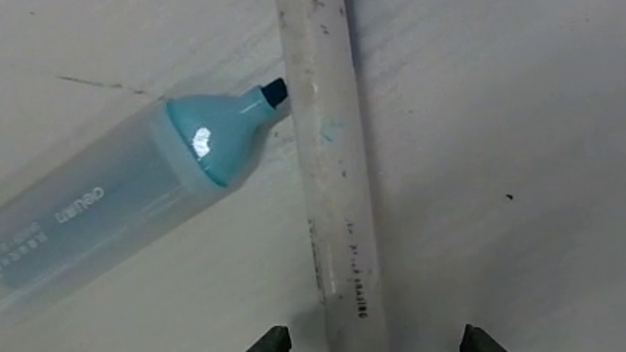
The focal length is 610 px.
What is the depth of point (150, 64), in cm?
14.1
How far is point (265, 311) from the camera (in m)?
0.154
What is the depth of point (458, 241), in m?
0.145
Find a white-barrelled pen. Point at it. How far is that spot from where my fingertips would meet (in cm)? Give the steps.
Where the fingertips would meet: pixel (374, 342), depth ~ 14.9 cm
White-barrelled pen: pixel (332, 148), depth ~ 13.1 cm
Ahead = object depth - fingertip depth = 13.1 - 14.9 = -1.8 cm
Right of the fingertips ~ -0.9 cm
Down from the fingertips ~ -4.4 cm
Total distance = sqrt(ahead**2 + right**2 + down**2) = sqrt((-1.8)**2 + (-0.9)**2 + (-4.4)**2) = 4.8 cm
